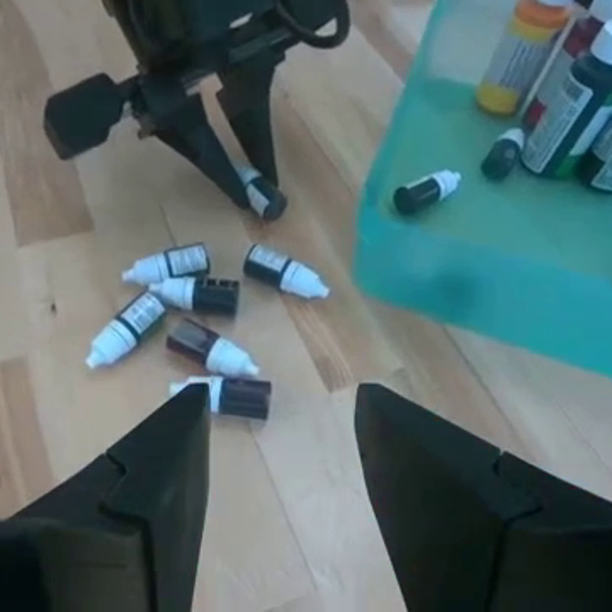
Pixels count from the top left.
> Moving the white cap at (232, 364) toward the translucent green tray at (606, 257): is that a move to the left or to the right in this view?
right
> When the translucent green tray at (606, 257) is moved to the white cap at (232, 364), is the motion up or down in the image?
down
